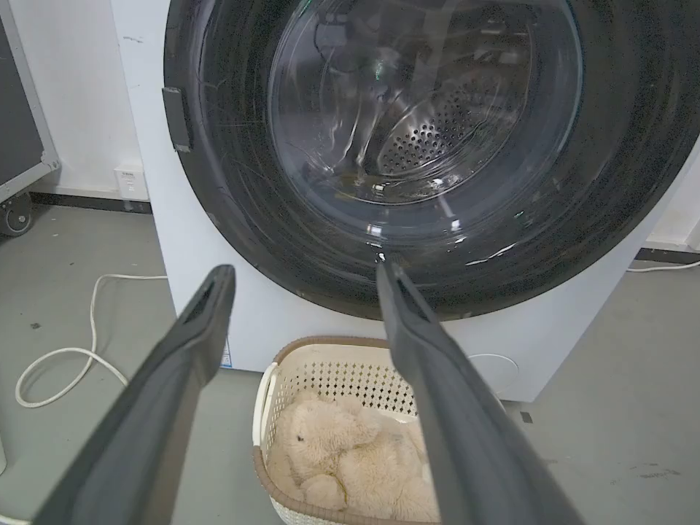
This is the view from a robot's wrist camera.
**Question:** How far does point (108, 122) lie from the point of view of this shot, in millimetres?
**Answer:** I'd say 910 millimetres.

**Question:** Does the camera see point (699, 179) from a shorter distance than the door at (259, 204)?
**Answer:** no

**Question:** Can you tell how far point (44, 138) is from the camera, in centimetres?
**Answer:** It's about 90.8 centimetres away.

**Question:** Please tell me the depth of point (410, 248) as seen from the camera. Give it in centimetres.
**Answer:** I'd estimate 44.7 centimetres.

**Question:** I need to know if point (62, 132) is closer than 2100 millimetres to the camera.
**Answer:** yes

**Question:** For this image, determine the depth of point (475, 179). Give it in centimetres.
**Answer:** 44.8 centimetres.

